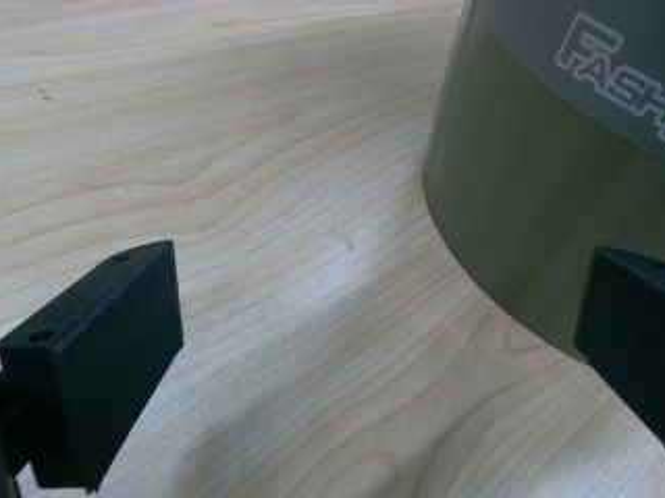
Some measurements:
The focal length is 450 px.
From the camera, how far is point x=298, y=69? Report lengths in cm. 22.9cm.
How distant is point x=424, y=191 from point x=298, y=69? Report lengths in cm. 10.0cm.
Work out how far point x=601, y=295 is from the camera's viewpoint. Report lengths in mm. 88mm.
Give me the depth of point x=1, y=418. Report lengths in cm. 5.8cm.
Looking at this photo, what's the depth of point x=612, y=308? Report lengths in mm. 85mm.
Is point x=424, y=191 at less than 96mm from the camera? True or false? False.
